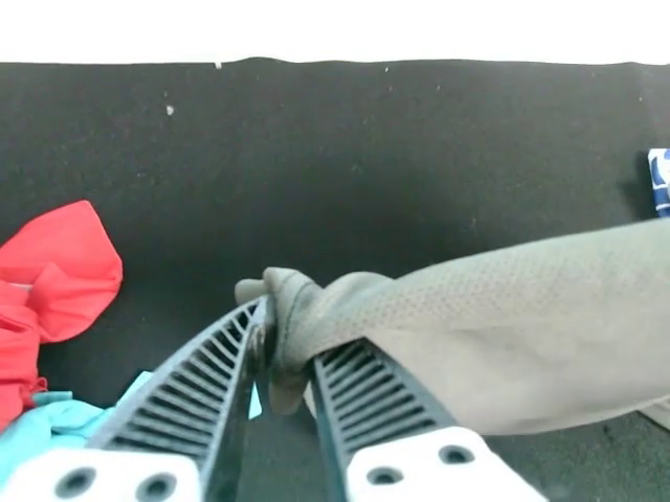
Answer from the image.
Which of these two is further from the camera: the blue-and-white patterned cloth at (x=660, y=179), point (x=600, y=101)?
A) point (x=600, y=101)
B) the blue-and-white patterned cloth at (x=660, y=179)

A

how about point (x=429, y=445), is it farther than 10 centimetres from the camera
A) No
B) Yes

A

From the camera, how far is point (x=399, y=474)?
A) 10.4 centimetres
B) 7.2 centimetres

B

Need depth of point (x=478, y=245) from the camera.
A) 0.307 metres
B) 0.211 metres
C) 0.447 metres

C

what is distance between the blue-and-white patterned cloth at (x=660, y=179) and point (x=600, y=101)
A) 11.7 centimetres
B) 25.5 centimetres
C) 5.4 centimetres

A

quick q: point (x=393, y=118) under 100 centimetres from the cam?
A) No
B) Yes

B

